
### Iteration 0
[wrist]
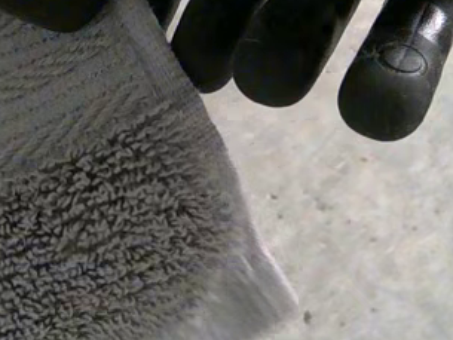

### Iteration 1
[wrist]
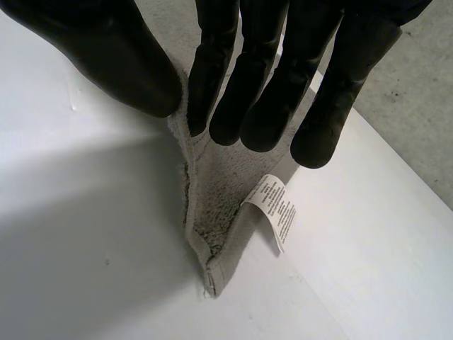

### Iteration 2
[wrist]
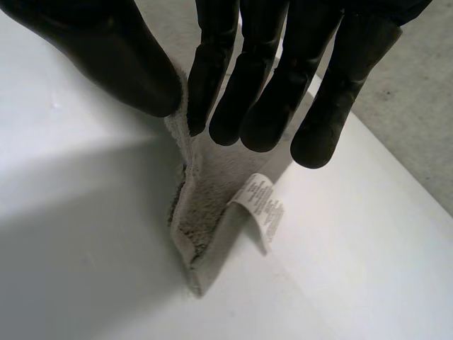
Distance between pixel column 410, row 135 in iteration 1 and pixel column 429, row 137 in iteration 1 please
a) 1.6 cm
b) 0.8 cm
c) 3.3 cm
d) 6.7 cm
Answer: c)
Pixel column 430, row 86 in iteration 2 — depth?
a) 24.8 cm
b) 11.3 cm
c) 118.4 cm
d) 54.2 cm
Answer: d)
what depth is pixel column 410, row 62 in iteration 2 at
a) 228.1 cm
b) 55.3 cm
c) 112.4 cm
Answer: b)
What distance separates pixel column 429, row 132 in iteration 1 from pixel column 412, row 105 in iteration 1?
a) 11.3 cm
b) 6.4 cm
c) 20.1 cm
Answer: b)
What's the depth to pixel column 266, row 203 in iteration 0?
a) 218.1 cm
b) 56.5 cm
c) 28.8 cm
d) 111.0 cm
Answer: b)
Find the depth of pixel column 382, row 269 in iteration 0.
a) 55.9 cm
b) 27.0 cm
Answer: a)
